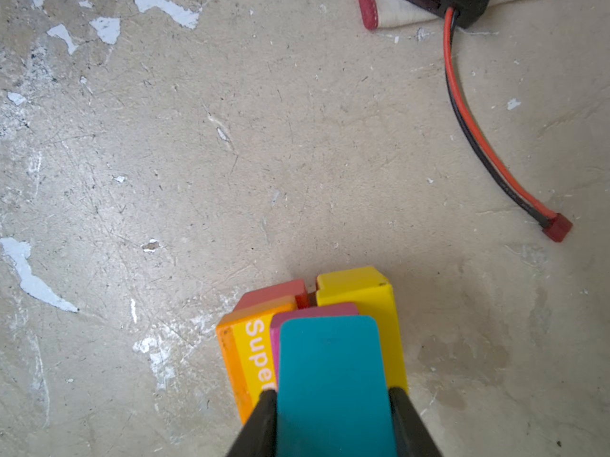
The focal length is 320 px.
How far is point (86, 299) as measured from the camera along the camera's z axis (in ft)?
0.62

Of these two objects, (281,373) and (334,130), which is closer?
(281,373)

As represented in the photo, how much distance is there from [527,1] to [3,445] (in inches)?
15.13

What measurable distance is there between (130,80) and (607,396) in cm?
34.2

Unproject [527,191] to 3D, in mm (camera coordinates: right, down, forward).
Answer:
(137, -21, 186)

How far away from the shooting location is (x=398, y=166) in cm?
18.5

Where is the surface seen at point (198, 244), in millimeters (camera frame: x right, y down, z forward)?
(-59, 9, 188)

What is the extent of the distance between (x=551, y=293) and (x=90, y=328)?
275 mm

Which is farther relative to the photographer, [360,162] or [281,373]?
[360,162]

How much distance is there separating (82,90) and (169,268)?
101 millimetres

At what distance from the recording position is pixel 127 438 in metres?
0.20

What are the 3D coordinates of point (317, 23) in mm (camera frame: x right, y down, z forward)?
(8, -108, 180)

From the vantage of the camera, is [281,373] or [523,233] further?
[523,233]

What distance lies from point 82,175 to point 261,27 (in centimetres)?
12.5

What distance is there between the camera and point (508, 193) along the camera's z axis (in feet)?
0.60

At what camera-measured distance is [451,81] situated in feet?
0.56

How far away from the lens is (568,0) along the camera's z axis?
179 mm

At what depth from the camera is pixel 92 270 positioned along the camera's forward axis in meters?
0.19

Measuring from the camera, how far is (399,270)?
0.620ft

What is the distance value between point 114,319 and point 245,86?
14.3cm

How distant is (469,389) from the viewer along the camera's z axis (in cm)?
19.4
